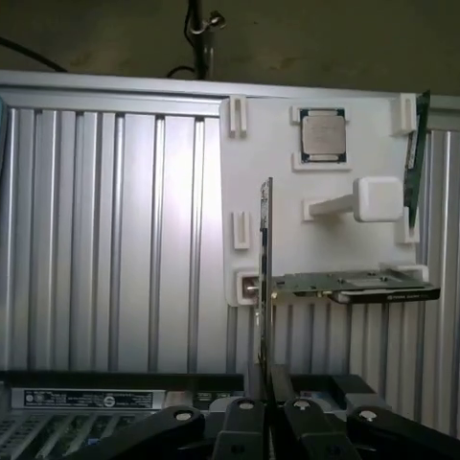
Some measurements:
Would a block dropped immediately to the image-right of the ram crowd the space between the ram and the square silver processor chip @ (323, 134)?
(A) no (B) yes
A
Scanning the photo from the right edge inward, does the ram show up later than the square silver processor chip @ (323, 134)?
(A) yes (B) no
B
